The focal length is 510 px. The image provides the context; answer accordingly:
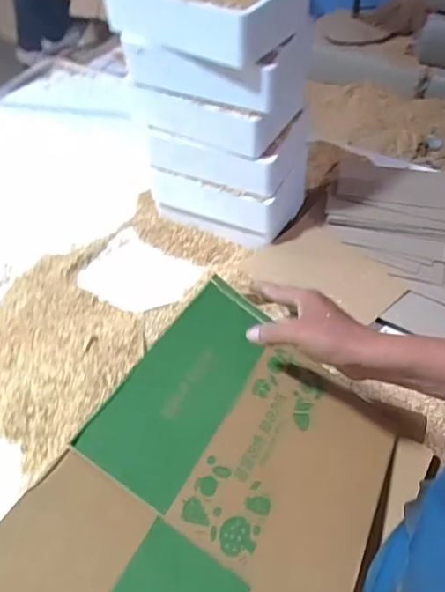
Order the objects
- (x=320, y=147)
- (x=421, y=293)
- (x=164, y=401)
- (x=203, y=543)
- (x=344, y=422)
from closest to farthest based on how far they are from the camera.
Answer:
1. (x=203, y=543)
2. (x=344, y=422)
3. (x=164, y=401)
4. (x=421, y=293)
5. (x=320, y=147)

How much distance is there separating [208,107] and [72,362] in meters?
0.426

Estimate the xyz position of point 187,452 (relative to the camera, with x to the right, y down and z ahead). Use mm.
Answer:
(-53, 238, 768)

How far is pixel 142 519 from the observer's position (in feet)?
1.282

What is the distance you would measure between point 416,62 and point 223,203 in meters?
2.052

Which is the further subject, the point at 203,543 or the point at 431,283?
the point at 431,283

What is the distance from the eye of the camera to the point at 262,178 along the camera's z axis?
814 mm

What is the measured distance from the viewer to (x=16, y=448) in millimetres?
735

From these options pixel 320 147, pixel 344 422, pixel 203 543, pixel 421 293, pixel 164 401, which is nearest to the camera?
pixel 203 543

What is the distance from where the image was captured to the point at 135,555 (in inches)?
14.70

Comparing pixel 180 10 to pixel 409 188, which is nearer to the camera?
pixel 180 10

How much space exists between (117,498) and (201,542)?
0.253 feet

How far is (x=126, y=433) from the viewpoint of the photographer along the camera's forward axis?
75.0 cm

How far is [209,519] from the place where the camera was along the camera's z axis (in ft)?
1.371

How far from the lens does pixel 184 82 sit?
0.745m

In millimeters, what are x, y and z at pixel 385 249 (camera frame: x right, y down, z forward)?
(293, -83, 894)

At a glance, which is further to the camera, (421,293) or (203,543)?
(421,293)

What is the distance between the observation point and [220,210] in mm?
890

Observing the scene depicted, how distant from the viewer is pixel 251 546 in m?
0.418

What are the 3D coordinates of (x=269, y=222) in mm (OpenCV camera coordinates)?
(81, -126, 868)

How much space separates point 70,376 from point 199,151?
40.0 centimetres

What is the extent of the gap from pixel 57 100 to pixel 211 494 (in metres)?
1.242

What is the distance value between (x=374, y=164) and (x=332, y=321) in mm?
781
